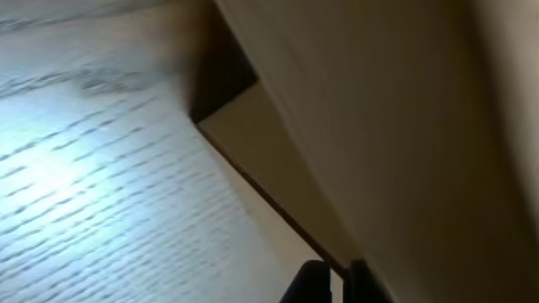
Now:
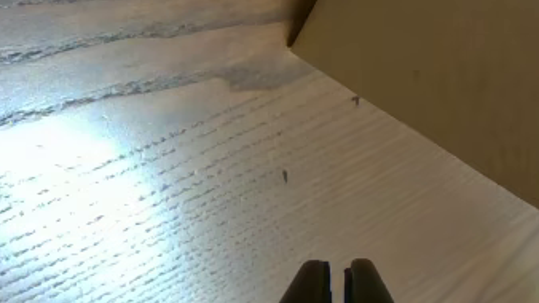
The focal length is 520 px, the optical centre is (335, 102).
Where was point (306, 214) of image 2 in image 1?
[216, 223]
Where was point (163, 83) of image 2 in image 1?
out of view
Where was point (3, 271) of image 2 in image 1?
out of view
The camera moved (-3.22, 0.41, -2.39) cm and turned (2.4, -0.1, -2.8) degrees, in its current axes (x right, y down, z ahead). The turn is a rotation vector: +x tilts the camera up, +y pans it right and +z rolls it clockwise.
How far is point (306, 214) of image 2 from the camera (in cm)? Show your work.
Same point in image 1: (216, 223)
Lens distortion: small
Without the rotation = (216, 223) rotated by (-2.4, 0.1, 2.8) degrees = (209, 240)
Parallax in x = 209 - 306 = -97 px
Pixels from centre = 209 - 335 = -126 px
Depth = (focal length * move right - pixels from centre * move ahead) / parallax = (520 * (-3.22) - (-126) * (-2.39)) / (-97) = (-1674.4 - 301.14) / (-97) = -1975.54 / (-97) = 20.4 cm
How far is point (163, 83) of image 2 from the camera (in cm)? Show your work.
Same point in image 1: out of view, so can't triangulate
Depth: about 14.1 cm
